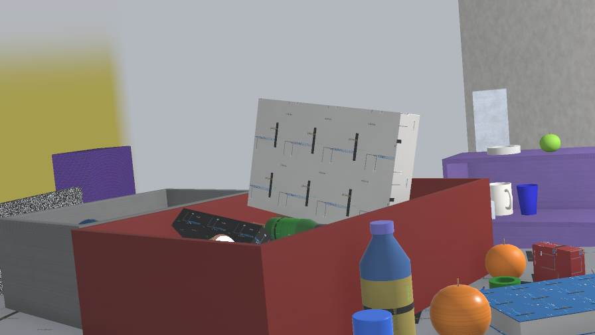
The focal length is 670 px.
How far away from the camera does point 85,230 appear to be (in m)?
1.00

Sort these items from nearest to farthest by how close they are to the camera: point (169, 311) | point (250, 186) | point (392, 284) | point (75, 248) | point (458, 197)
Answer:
point (392, 284)
point (169, 311)
point (75, 248)
point (458, 197)
point (250, 186)

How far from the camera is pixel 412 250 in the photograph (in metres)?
1.01

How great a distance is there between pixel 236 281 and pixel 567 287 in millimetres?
501

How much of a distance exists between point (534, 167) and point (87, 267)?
1844 millimetres

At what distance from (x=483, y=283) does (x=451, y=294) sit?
12.25 inches

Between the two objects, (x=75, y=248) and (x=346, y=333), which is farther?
(x=75, y=248)

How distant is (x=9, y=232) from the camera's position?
122.2 cm

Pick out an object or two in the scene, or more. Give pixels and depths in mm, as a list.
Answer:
- bottle (388, 278): 834 mm
- box (557, 261): 1068 mm

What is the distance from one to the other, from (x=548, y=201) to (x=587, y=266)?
1.28 m

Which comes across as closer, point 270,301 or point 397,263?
point 270,301

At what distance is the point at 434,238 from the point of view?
1065 mm

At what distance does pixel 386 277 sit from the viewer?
0.83m

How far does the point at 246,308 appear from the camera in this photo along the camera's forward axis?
793mm

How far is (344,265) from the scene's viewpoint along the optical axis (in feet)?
2.90

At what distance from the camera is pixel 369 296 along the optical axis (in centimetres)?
84.7

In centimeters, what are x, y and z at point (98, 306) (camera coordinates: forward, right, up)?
(100.1, -29.5, -20.6)

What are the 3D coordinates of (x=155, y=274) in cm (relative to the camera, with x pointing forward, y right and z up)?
(90.2, -19.0, -14.3)
